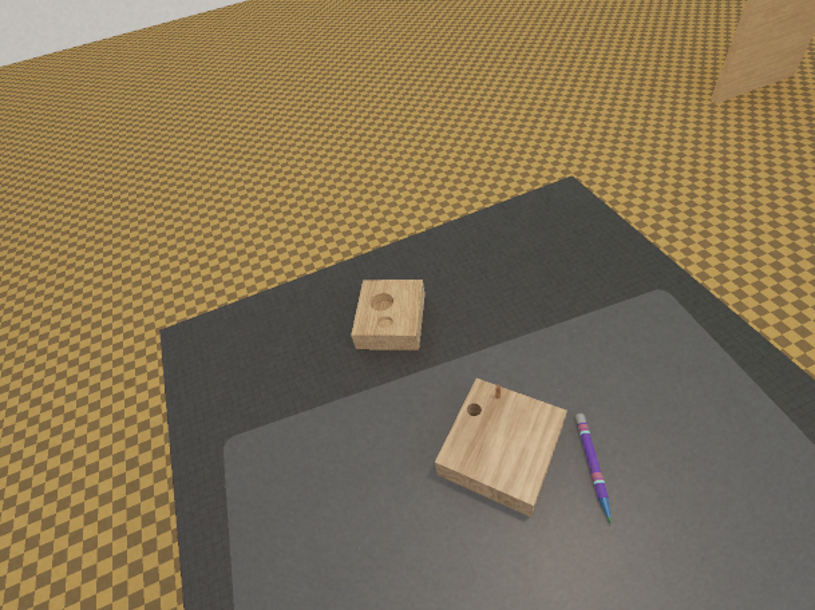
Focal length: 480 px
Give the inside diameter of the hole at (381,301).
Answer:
3.5 centimeters
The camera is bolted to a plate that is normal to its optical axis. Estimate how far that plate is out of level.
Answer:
42 deg
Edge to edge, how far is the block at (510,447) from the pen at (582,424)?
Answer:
1.5 centimeters
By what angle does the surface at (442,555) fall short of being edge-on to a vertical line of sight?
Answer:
90 deg
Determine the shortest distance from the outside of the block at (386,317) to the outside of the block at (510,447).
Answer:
10.8 centimeters
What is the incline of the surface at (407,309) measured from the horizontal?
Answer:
0 deg
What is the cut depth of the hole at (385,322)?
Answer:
0.8 centimeters
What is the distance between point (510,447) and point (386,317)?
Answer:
25.6 centimeters
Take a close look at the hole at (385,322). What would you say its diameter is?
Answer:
2.2 centimeters
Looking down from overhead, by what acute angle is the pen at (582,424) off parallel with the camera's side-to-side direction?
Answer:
88 deg
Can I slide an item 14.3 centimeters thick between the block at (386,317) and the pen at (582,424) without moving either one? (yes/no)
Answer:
yes
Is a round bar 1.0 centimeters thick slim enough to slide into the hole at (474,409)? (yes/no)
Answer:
yes
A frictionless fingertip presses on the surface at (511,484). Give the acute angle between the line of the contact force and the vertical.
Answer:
0 deg
